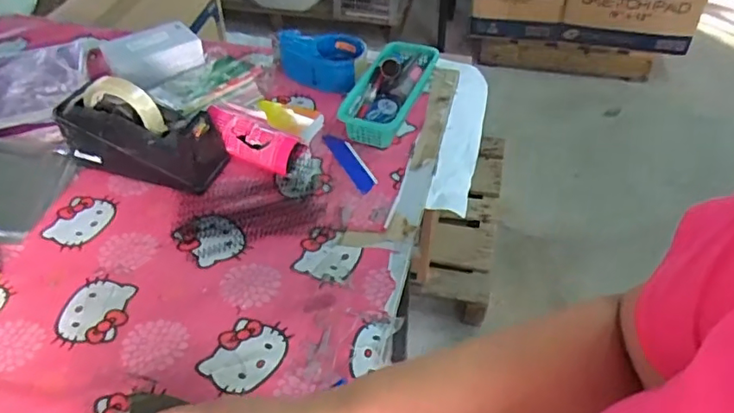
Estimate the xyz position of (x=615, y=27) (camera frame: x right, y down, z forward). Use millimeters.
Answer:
(884, -638, 2009)

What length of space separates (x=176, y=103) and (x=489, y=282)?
0.90 metres

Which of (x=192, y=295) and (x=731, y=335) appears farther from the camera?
(x=192, y=295)

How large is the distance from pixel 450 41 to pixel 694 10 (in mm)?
1000

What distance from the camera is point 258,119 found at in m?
0.78

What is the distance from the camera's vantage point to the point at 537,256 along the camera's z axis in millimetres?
1552

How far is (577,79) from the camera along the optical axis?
2088mm

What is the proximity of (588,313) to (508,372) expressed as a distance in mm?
73

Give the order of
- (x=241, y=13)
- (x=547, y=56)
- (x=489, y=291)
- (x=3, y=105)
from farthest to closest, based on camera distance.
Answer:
(x=241, y=13) > (x=547, y=56) > (x=489, y=291) > (x=3, y=105)

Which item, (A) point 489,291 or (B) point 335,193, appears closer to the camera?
(B) point 335,193

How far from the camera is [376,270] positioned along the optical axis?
2.100 feet

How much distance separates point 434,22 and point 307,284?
2093mm

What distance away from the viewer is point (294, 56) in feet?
2.85

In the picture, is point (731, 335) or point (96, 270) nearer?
point (731, 335)

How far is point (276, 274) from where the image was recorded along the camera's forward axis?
0.64 m

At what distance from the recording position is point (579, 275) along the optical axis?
150.6 cm

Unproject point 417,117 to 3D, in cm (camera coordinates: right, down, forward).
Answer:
(7.5, -13.2, 84.2)

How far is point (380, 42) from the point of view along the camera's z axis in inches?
86.92

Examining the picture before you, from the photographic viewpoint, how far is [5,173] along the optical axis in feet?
2.41

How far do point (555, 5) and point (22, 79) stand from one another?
5.618 feet

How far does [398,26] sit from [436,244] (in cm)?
112.6

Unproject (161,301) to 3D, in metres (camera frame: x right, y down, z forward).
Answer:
(-0.224, 0.104, 0.614)

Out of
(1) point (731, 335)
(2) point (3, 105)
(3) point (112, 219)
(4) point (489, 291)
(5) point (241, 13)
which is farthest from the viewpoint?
(5) point (241, 13)
